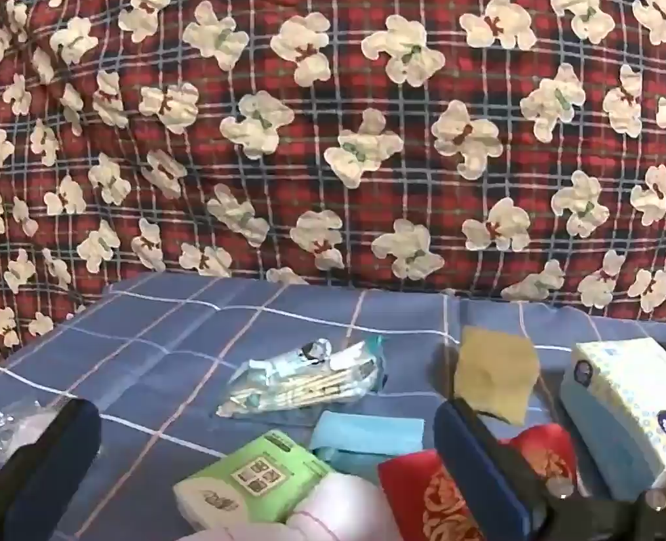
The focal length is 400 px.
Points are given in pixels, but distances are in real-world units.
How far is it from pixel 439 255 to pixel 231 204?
0.771 feet

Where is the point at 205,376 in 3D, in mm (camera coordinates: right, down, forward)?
(-95, 81, 285)

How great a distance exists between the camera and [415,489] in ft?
0.430

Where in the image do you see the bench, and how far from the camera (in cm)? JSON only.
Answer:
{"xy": [173, 338], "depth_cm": 33.3}

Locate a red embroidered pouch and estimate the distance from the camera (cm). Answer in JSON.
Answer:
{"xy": [448, 522], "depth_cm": 11.4}

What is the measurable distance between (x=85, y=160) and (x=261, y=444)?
1.574 ft

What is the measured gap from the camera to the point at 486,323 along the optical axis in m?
0.383

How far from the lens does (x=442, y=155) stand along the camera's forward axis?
1.217 feet

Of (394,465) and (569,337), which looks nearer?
(394,465)

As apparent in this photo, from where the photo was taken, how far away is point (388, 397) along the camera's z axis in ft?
0.895

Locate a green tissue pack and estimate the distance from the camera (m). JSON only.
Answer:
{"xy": [252, 482], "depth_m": 0.166}

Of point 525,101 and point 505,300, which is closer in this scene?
point 525,101

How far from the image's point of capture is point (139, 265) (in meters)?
0.517

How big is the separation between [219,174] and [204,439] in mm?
289

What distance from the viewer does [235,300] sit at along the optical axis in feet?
1.360

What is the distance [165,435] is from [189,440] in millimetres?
17

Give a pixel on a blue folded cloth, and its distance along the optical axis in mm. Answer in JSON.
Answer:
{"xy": [366, 433], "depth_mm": 213}

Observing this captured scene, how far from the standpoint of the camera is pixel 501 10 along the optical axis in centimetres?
30.4

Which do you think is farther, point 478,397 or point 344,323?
point 344,323

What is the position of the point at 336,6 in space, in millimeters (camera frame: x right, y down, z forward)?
(14, -255, 329)

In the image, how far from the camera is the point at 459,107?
13.72 inches
